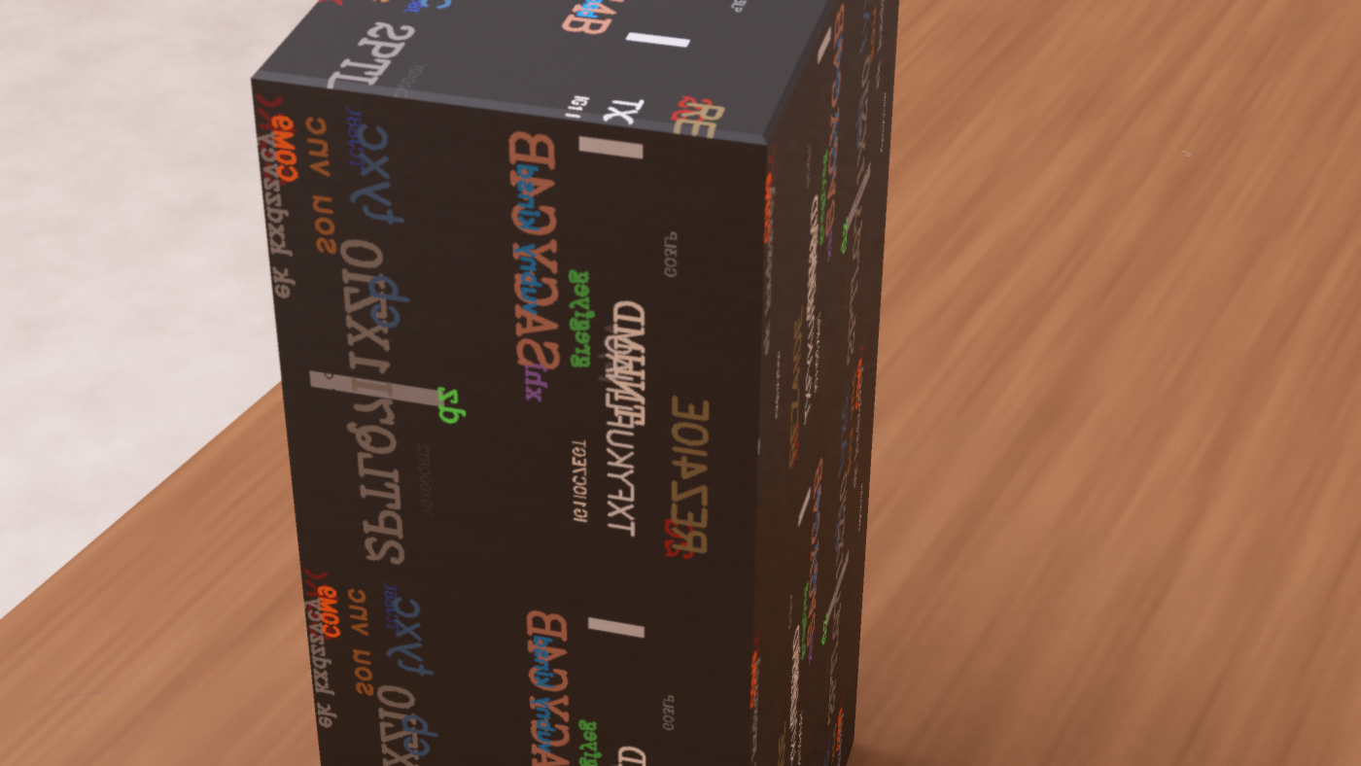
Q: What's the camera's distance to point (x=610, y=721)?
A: about 0.349 meters
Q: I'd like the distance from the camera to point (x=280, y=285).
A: about 0.321 meters
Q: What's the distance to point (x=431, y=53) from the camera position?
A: about 0.308 meters
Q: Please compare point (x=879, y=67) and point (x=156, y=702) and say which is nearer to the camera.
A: point (x=879, y=67)
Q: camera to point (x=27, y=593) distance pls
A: about 1.600 meters
